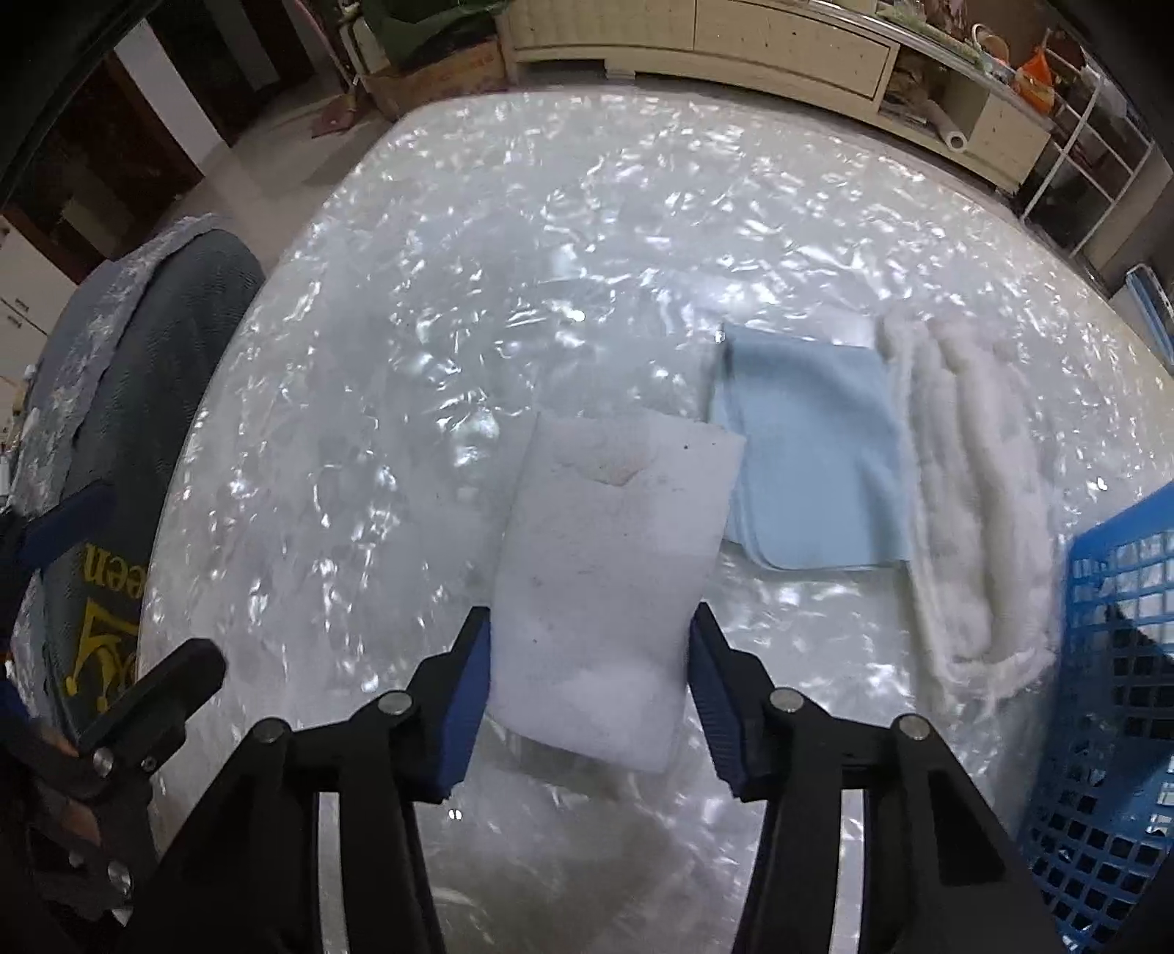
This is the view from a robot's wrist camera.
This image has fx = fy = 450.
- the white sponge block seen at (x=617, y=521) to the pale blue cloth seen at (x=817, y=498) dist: 7.8 cm
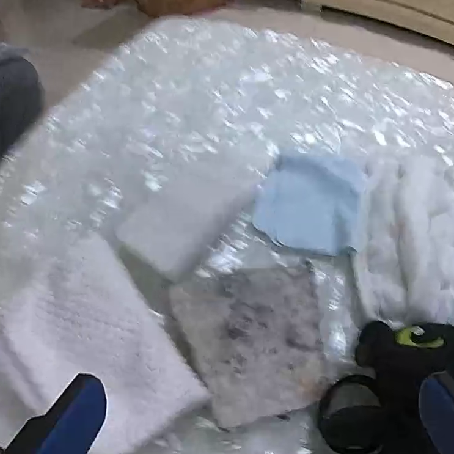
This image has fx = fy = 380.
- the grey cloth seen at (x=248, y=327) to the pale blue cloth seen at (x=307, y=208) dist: 10.2 cm
